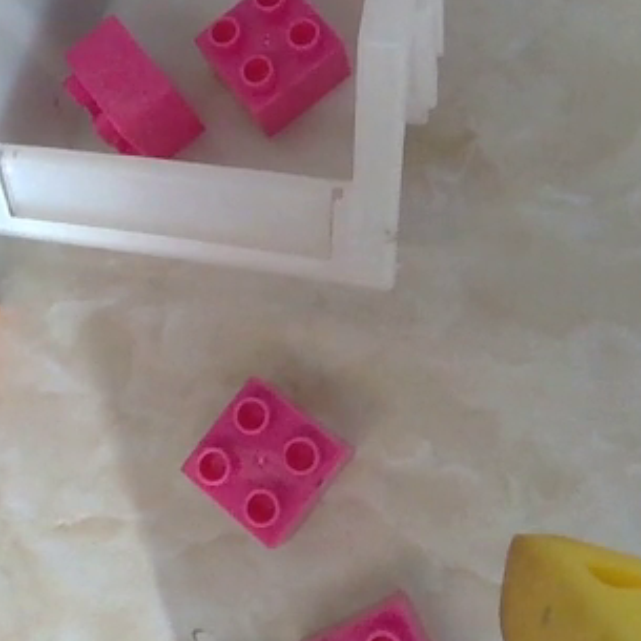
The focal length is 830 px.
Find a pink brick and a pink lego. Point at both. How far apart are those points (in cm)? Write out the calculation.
Pink brick: pixel (270, 47), depth: about 23.2 cm
Pink lego: pixel (265, 461), depth: about 21.2 cm
Gap across the image: about 11.1 cm
Depth gap = 23.2 - 21.2 = 2.0 cm
Total distance = sqrt(gap across the image^2 + depth gap^2) = sqrt(11.1^2 + 2.0^2) = 11.3 cm
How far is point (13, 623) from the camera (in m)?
0.24
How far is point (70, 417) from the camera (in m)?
0.25
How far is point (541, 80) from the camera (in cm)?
23.3
